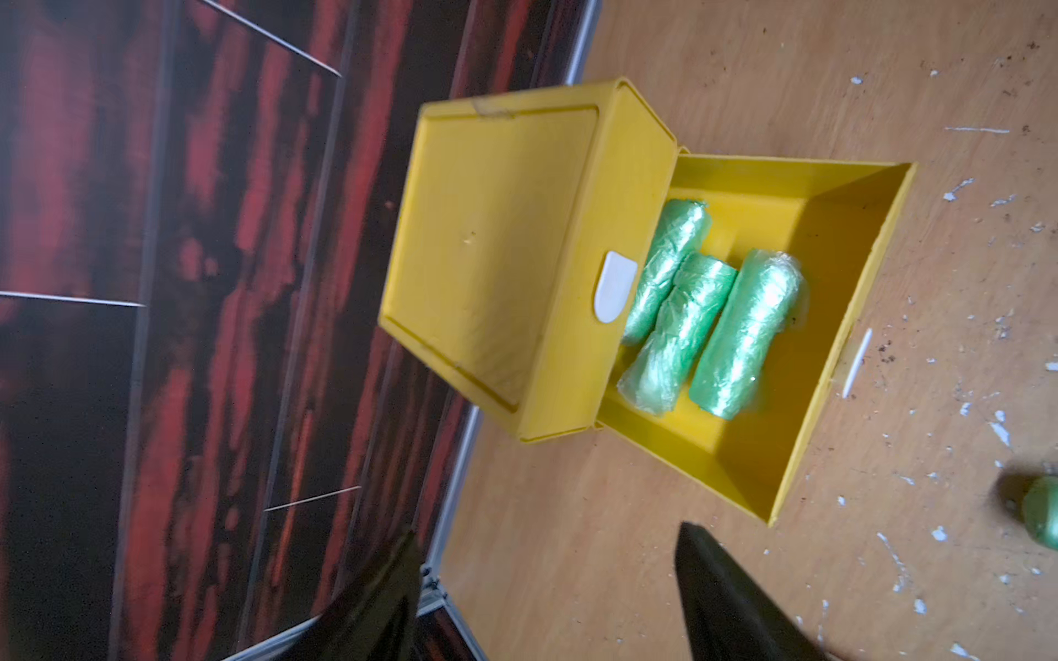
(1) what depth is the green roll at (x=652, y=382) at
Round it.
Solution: 0.26 m
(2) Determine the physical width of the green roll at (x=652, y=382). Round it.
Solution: 0.03 m
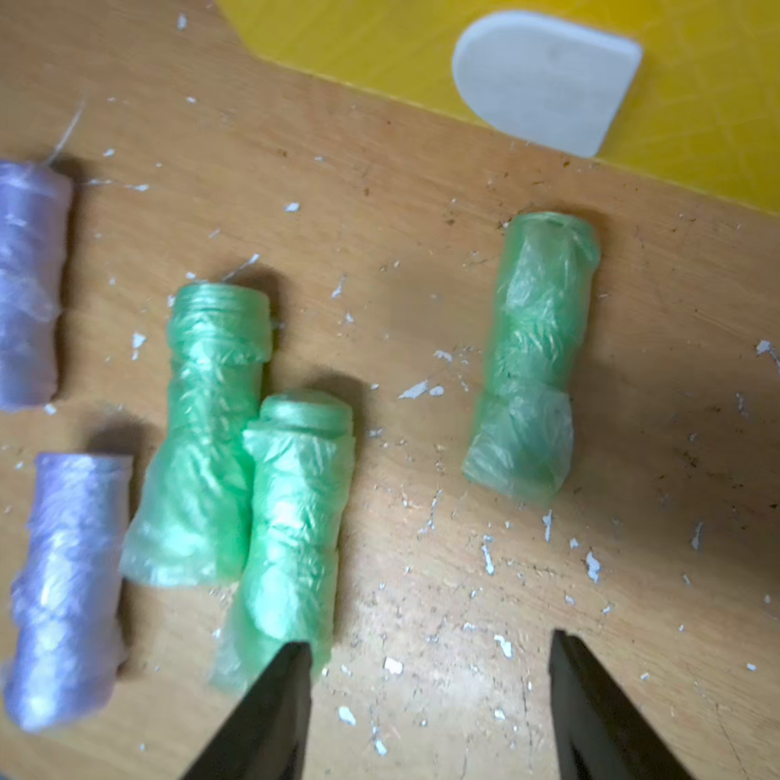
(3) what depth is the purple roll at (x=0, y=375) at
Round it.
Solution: 0.20 m
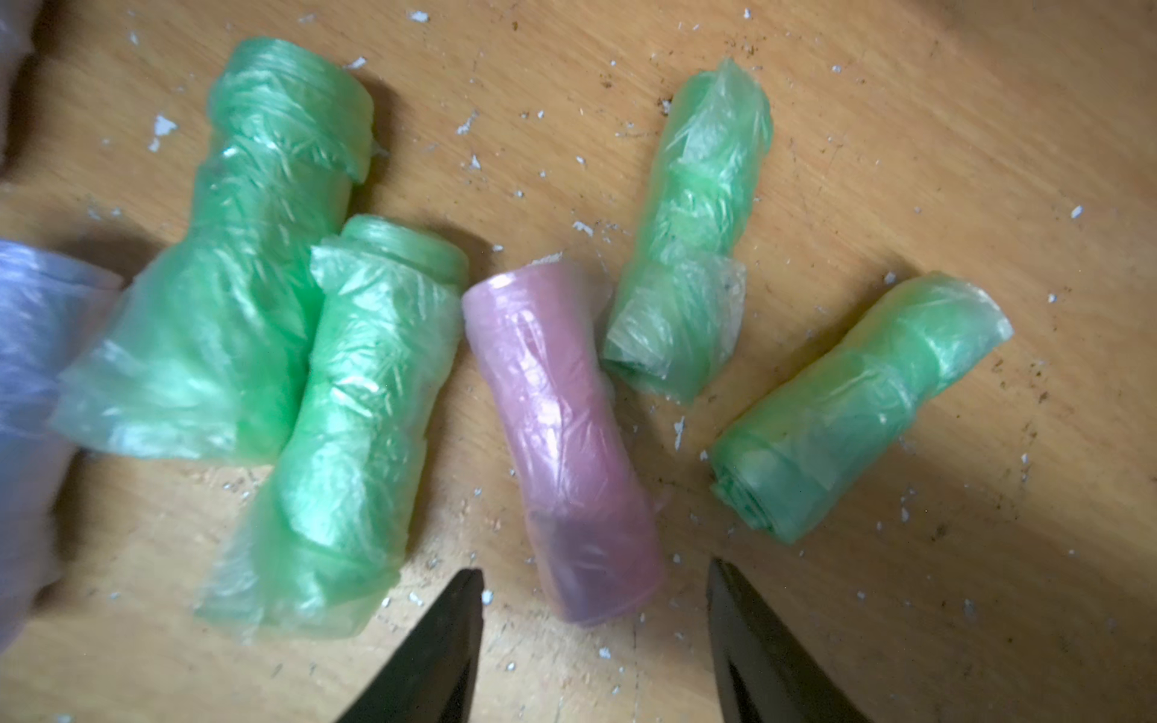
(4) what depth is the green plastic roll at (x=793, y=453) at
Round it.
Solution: 0.13 m
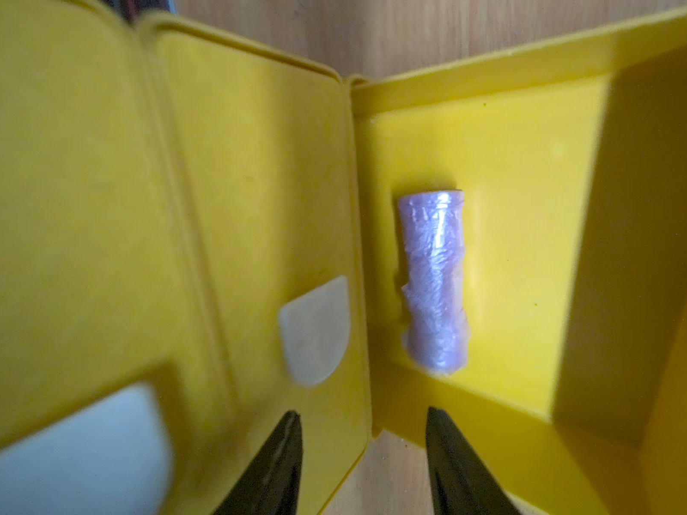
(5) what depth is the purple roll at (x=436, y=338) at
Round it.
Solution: 0.17 m
